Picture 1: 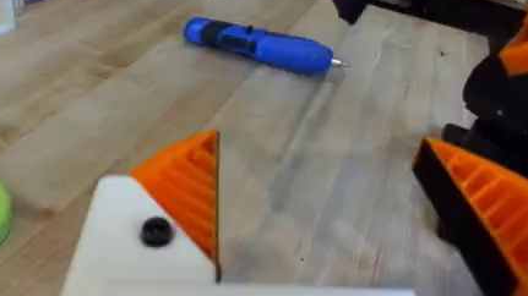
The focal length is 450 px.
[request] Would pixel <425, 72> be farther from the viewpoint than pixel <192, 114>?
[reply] yes
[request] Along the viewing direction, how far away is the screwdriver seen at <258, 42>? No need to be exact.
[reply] 60 cm, roughly.
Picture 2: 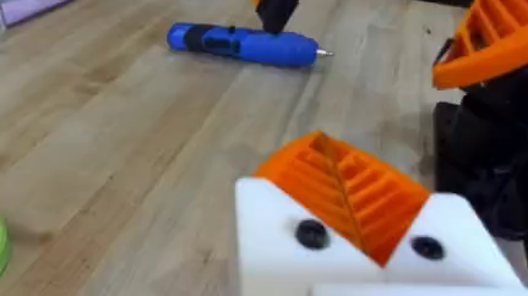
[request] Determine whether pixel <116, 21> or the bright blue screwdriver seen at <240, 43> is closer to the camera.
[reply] The bright blue screwdriver seen at <240, 43> is closer.
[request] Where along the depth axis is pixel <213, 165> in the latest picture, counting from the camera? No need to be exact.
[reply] It's about 44 cm away.
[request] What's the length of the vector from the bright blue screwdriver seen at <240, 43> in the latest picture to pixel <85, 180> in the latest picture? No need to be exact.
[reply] ~29 cm
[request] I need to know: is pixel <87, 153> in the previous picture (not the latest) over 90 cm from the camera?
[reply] no
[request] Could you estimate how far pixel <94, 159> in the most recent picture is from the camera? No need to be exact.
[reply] I'd estimate 43 cm.
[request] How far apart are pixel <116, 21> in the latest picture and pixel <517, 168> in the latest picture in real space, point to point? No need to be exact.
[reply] 57 cm
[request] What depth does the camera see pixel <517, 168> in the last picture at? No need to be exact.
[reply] Close to 40 cm.
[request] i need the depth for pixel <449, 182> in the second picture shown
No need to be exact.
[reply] About 43 cm.
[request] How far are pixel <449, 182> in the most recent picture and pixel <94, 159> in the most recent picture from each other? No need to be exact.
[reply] My estimate is 33 cm.
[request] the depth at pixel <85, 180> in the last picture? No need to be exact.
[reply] Somewhere near 40 cm.
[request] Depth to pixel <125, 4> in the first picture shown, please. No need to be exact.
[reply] That's 70 cm.
